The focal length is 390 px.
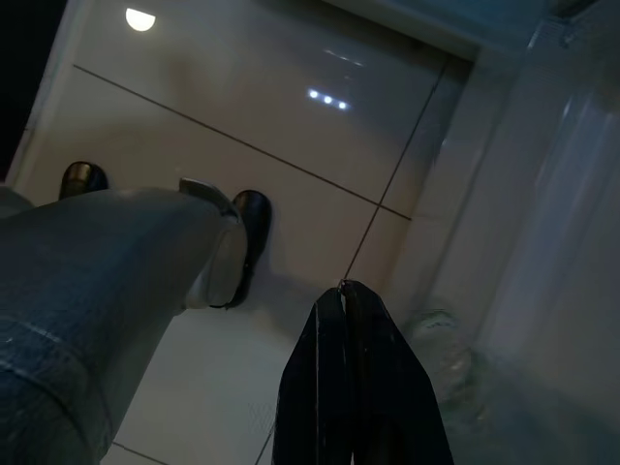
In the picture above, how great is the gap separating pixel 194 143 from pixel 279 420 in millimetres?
629

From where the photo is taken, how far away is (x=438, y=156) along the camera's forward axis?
2.071 ft

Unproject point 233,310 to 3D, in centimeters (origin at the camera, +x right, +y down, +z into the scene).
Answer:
(-12.8, 13.9, 66.0)

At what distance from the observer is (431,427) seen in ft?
0.213

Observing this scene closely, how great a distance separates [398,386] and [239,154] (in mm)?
608

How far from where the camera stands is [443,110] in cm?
63.8

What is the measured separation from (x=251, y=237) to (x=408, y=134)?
1.007ft

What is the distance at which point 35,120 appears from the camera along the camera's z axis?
0.631 metres

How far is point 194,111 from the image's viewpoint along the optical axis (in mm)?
639

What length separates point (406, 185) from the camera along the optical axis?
0.650 m

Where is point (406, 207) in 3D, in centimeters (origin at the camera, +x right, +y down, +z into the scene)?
(16.0, -3.4, 65.3)

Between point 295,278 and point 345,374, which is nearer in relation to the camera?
point 345,374

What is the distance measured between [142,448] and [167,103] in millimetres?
596

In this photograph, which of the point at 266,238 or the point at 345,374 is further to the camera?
the point at 266,238

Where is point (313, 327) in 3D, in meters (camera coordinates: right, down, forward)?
(0.001, 0.022, 0.087)

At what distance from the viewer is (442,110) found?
638mm

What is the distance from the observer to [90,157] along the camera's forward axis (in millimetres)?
643

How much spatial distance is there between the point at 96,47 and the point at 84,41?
20 millimetres

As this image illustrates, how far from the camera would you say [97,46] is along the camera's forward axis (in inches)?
24.69

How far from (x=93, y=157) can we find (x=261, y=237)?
12.06 inches
